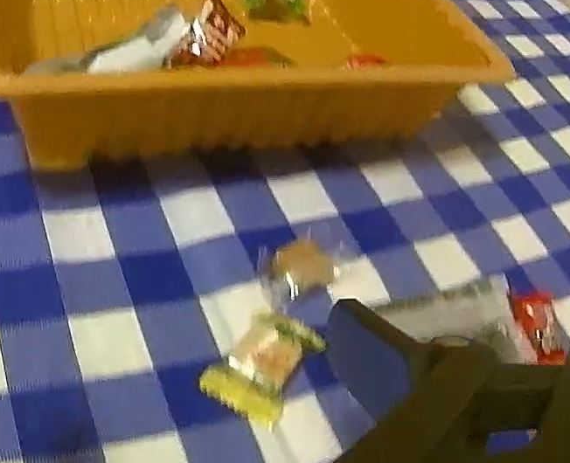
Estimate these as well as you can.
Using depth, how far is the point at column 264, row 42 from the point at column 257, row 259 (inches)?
7.3 inches or so.

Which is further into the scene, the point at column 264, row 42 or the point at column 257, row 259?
The point at column 264, row 42 is the farther one.

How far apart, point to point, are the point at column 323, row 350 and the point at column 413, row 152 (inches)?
approx 5.9 inches

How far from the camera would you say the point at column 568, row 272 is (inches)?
Maybe 13.1 inches.

